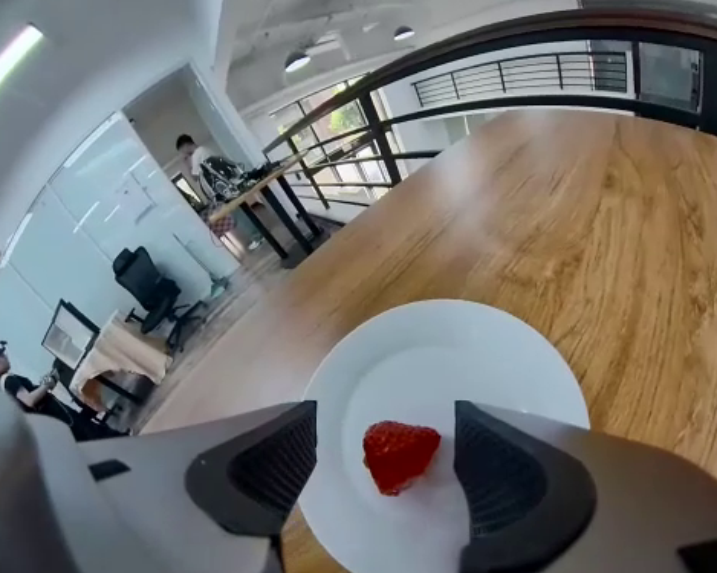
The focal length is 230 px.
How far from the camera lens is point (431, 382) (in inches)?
5.61

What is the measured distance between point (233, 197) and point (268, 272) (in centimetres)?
84.5

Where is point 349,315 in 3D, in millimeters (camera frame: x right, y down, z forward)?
(-8, 26, 208)

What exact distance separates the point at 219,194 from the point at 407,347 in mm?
1916

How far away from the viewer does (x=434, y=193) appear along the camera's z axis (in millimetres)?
283

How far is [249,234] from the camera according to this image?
3.078 metres

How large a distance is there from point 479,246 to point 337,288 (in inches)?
5.68

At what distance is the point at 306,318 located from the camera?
0.233 metres

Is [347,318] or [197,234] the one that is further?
[197,234]

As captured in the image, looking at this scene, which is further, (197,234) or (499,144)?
(197,234)

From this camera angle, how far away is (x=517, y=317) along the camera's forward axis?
5.34 inches

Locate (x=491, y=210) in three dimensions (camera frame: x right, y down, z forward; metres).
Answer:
(0.137, -0.082, 0.215)

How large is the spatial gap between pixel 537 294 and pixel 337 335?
0.163 m

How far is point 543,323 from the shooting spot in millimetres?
124

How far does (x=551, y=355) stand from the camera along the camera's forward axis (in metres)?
0.101

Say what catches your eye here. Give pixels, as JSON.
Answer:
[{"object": "small red strawberry", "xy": [399, 457]}, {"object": "wooden table", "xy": [656, 245]}, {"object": "round white plate", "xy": [503, 362]}]

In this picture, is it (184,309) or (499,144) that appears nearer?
(499,144)

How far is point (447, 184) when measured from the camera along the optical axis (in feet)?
0.940
